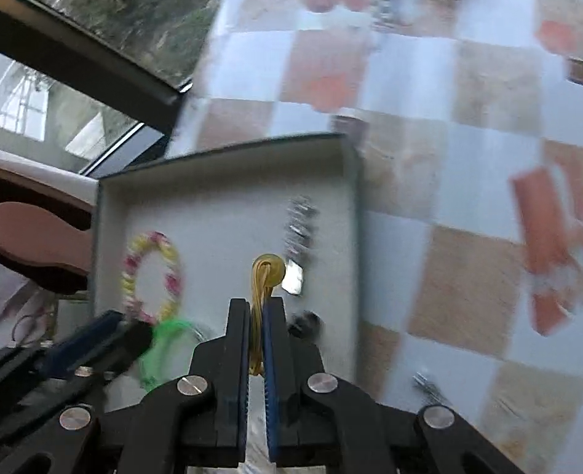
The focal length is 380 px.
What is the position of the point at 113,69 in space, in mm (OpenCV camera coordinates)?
(-333, -317, 610)

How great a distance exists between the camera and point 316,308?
233mm

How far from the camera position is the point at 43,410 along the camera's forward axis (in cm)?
12.1

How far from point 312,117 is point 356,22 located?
87mm

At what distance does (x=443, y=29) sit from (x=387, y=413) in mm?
253

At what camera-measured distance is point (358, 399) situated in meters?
0.077

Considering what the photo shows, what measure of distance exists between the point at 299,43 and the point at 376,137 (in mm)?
103

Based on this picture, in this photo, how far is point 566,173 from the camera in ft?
0.601

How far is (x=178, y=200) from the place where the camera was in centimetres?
28.7

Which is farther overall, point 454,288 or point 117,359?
point 454,288

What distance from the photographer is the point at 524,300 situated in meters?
0.187

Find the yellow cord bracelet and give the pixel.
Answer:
(265, 282)

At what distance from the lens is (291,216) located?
0.247 m

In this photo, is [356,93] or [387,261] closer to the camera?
[387,261]

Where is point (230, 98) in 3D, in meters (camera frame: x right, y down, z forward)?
(-0.048, -0.111, 0.286)

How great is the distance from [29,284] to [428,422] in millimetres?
655

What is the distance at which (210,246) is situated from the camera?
0.270m

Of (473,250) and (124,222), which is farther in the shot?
(124,222)
